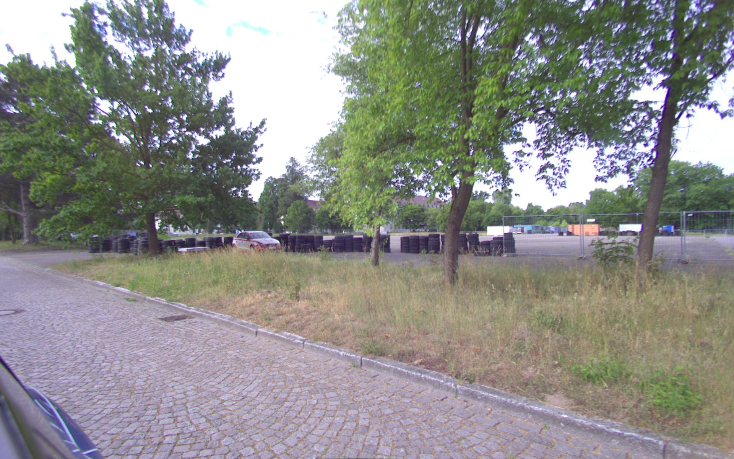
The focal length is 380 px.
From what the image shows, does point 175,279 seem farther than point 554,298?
Yes

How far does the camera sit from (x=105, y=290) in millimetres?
10463

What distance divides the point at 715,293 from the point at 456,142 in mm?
4358

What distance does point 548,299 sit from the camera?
20.9 ft

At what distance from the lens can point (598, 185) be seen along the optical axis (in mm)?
7913

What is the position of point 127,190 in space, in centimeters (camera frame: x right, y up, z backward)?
(-996, 155, -1622)

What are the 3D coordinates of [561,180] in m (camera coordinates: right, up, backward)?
(4.58, 1.07, -8.75)

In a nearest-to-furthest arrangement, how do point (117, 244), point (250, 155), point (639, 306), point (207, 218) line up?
1. point (639, 306)
2. point (250, 155)
3. point (207, 218)
4. point (117, 244)

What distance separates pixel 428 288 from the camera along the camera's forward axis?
7622mm

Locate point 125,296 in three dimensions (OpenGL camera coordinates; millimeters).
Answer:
(-5746, -1626, -9318)

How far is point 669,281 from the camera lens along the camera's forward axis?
20.7 ft

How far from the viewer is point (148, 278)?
10.5 m

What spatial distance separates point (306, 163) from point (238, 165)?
8.38 m

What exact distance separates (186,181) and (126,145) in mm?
7993

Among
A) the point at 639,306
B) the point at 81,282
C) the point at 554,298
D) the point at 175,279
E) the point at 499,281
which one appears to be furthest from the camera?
the point at 81,282

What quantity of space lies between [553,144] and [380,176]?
4.99 meters

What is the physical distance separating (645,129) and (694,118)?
3.03ft

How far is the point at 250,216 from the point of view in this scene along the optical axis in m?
21.9

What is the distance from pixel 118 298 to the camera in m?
9.49

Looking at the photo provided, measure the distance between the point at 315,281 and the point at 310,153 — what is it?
5005mm

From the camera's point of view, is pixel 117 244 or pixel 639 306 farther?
pixel 117 244

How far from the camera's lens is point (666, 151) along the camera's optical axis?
6418 millimetres

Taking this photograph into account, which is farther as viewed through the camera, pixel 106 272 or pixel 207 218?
pixel 207 218
